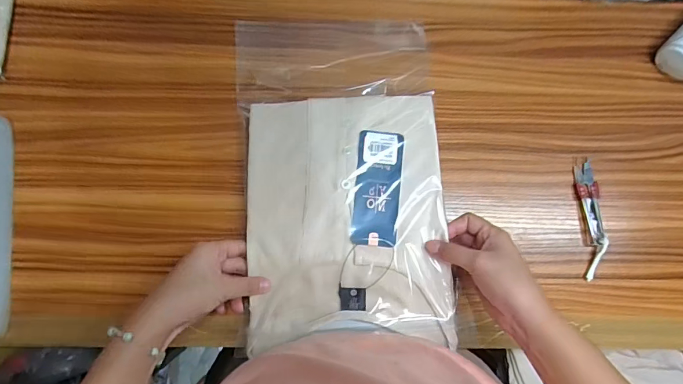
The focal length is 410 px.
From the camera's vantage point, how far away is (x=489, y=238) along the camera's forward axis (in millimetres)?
393

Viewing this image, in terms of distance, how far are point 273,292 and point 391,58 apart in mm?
304

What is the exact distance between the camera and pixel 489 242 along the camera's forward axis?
391mm

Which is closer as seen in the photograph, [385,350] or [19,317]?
[385,350]

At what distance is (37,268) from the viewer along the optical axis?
430 mm

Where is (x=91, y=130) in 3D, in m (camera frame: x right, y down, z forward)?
(-0.283, -0.070, 0.462)

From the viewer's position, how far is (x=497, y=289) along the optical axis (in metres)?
0.353

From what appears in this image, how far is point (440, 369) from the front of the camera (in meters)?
0.318

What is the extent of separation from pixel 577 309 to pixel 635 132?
0.750 feet

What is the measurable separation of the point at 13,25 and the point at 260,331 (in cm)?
44.4

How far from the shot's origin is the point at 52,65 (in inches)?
18.33

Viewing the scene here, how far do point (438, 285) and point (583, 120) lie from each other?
284mm

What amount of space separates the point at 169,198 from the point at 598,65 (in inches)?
21.36

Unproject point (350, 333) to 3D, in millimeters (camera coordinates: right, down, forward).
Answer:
(9, 139, 399)

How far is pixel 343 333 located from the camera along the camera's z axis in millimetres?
399

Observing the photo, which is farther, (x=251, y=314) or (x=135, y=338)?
(x=251, y=314)

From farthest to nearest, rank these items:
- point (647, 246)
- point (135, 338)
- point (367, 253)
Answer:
point (647, 246), point (367, 253), point (135, 338)

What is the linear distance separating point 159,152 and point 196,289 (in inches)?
7.23

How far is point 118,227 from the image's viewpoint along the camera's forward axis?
447 mm

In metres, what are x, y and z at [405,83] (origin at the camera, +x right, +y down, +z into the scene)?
(0.075, -0.127, 0.476)

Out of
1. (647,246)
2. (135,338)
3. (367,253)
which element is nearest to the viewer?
(135,338)

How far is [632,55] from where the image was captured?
1.662 feet

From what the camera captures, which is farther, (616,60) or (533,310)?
(616,60)
